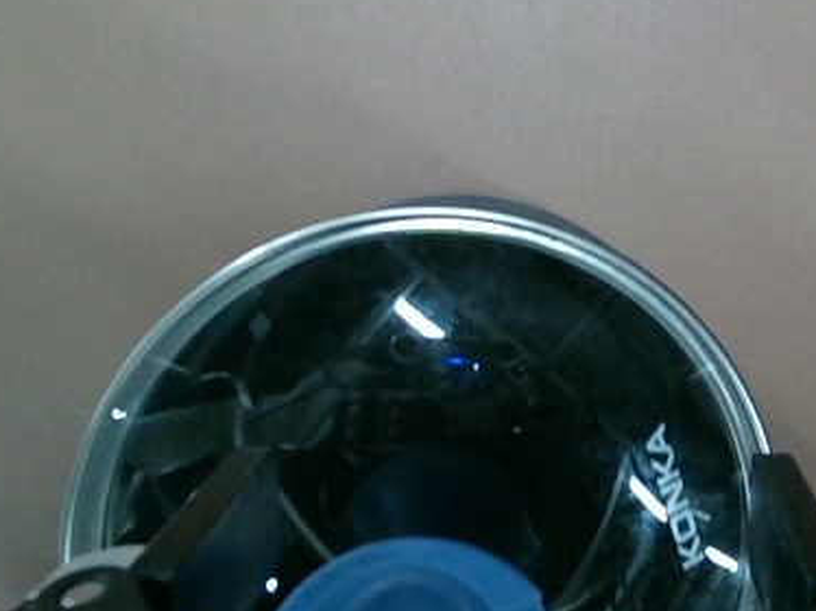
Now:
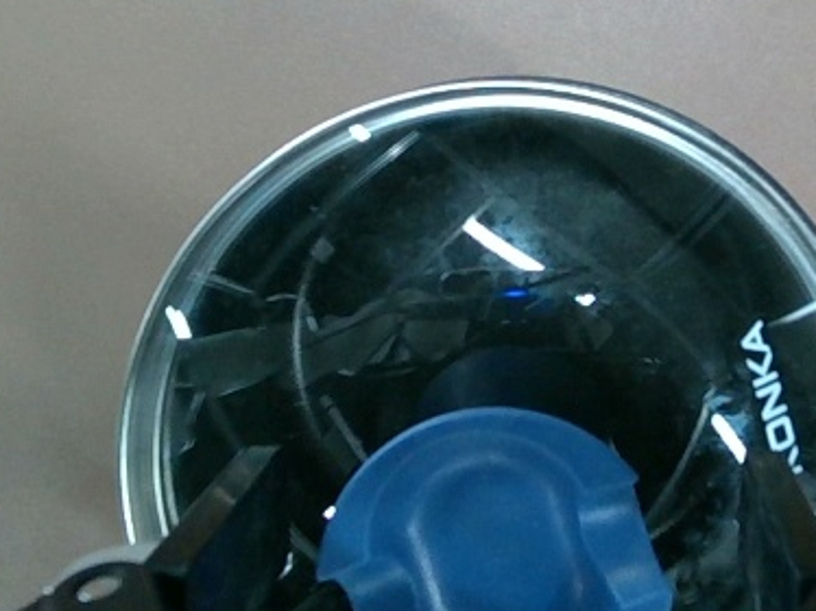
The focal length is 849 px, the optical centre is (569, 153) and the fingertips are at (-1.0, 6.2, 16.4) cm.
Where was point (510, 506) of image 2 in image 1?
out of view
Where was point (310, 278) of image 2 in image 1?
[253, 360]
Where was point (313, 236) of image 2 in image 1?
[251, 313]
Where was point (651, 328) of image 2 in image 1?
[564, 412]
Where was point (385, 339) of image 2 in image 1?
[323, 415]
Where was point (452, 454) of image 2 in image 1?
[373, 580]
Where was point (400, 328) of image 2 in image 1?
[337, 404]
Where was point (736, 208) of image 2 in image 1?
[638, 317]
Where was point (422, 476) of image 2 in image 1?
[345, 601]
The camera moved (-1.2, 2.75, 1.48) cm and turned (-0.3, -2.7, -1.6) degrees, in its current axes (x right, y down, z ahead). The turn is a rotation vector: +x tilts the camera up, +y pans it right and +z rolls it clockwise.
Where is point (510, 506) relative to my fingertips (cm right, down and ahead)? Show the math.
Match in image 1: out of view, so can't triangulate
Depth by eye ~ 14.8 cm
Right of the camera = (x - centre x) * depth / focal length = (510 - 569) * 14.8 / 849 = -1.0 cm
Down from the camera = (y - centre y) * depth / focal length = (506 - 153) * 14.8 / 849 = 6.2 cm
From the fingertips = (right, down, depth) - fingertips = (-1.0, 6.2, 14.8) - (-1.0, 6.2, 16.4) = (0.0, 0.0, -1.6) cm
Between the fingers? yes
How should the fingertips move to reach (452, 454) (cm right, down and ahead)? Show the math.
Match in image 1: (373, 580)
Lens distortion: small
Corrected for the turn = (373, 580) rotated by (0.3, 2.7, 1.6) degrees = (404, 565)
Shift in y = 565 - 454 = 111 px
Pixels from centre = 565 - 153 = 412 px
Depth = (focal length * move down - pixels from centre * move ahead) / shift = (849 * 2.75 - 412 * 1.48) / 111 = (2334.75 - 609.76) / 111 = 1724.99 / 111 = 15.5 cm
Right of the camera = (x - centre x) * depth / focal length = (452 - 569) * 15.5 / 849 = -2.1 cm
Down from the camera = (y - centre y) * depth / focal length = (454 - 153) * 15.5 / 849 = 5.5 cm
From the fingertips = (right, down, depth) - fingertips = (-2.1, 5.5, 15.5) - (-1.0, 6.2, 16.4) = (-1.1, -0.7, -0.9) cm
Between the fingers? yes
